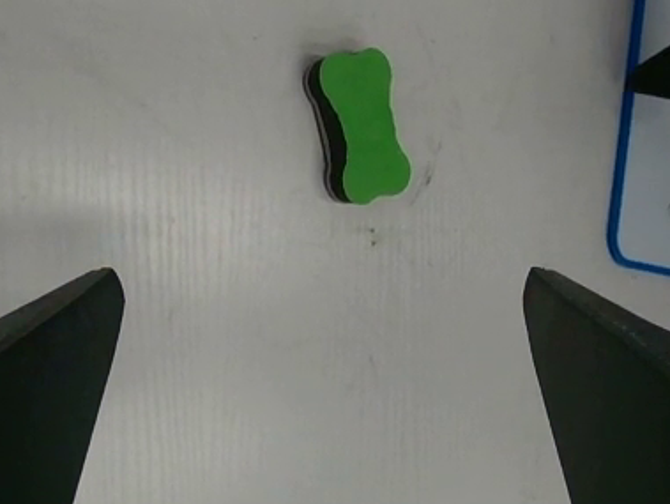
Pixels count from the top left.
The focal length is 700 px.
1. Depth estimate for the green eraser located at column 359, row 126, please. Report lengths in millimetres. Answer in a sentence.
Seen from the camera, the green eraser located at column 359, row 126 lies at a depth of 321 mm.
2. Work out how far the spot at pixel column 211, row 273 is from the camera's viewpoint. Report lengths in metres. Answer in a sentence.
From the lens, the spot at pixel column 211, row 273 is about 0.308 m away.
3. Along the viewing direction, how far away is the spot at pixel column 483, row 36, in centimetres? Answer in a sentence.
The range from the camera to the spot at pixel column 483, row 36 is 37.5 cm.
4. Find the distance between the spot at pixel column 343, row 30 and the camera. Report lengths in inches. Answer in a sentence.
Relative to the camera, the spot at pixel column 343, row 30 sits at a depth of 13.1 in.
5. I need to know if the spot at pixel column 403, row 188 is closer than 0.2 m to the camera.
No
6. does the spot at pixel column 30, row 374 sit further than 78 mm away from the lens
Yes
